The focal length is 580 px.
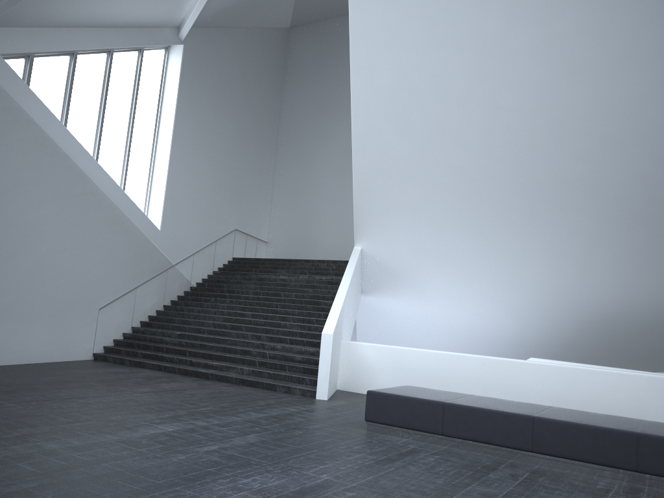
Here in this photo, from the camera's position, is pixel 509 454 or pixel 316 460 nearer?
pixel 316 460

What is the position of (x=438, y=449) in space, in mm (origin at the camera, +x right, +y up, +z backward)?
(1366, -2570, -7364)

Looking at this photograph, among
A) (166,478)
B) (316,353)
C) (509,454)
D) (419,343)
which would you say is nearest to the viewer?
(166,478)

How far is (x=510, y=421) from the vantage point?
7218 mm

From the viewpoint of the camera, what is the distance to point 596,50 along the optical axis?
31.0 feet

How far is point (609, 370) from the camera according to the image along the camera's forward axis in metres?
10.1

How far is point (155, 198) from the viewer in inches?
683

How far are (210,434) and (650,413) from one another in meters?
7.37

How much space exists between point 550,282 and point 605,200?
9.56 feet

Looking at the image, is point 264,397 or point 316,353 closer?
point 264,397

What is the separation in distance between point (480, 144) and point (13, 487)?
10.2m

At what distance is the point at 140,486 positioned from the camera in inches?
190

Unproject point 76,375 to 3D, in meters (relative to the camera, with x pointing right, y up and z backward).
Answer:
(-4.99, -2.47, -11.22)

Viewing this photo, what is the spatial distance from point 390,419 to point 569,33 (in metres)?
6.88

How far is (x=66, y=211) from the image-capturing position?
1331 centimetres

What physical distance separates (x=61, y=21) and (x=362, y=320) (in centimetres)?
1255

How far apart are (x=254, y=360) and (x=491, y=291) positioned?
6.43m

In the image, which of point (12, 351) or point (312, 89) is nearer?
point (12, 351)

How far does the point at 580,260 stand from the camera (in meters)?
12.6

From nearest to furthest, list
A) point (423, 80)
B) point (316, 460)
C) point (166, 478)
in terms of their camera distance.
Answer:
point (166, 478), point (316, 460), point (423, 80)

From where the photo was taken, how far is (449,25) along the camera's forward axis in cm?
1063

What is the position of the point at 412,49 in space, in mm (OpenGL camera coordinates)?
(1604, 3961, -11422)

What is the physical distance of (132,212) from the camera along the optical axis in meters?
15.8
